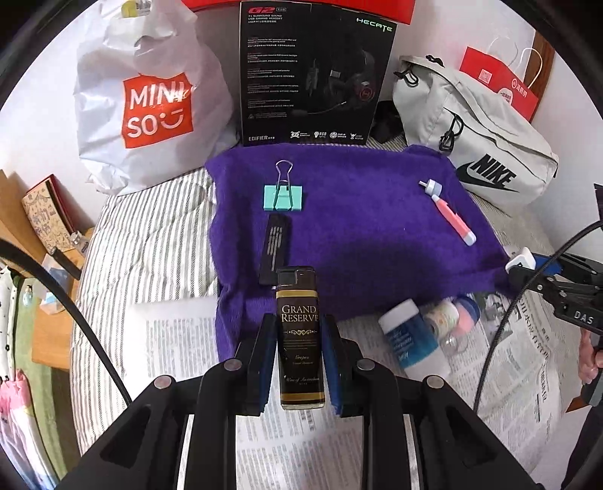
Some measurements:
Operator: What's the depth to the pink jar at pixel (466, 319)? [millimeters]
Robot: Approximately 183 millimetres
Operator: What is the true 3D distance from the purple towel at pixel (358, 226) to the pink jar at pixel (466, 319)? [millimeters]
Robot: Approximately 155 millimetres
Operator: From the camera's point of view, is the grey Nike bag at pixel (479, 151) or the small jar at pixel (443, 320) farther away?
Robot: The grey Nike bag
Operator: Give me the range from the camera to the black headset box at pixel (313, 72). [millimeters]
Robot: Approximately 235 millimetres
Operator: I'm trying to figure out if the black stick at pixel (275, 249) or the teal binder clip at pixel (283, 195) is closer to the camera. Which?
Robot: The black stick
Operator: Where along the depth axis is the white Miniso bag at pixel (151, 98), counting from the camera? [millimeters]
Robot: Approximately 159 millimetres
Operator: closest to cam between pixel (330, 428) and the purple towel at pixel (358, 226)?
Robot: Pixel (330, 428)
